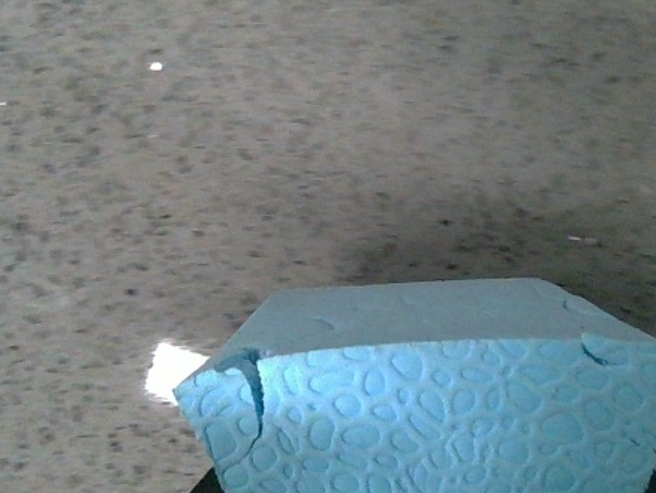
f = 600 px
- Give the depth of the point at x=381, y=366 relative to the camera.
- approximately 0.073 m
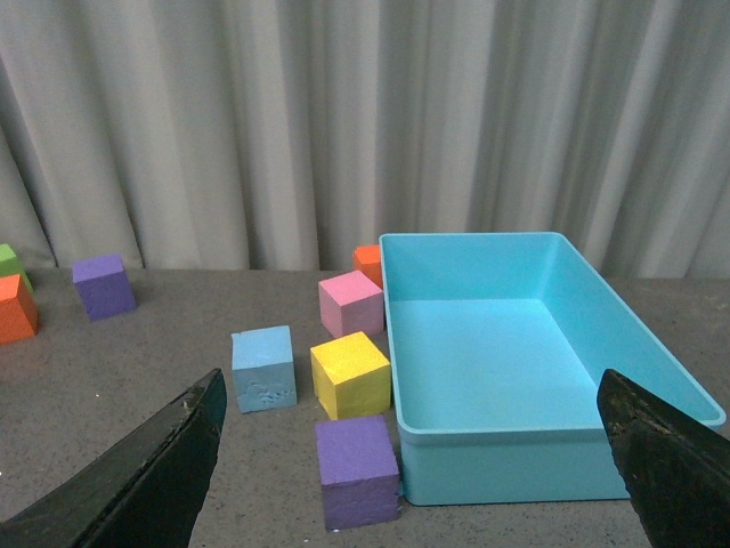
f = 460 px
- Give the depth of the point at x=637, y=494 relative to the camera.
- approximately 0.087 m
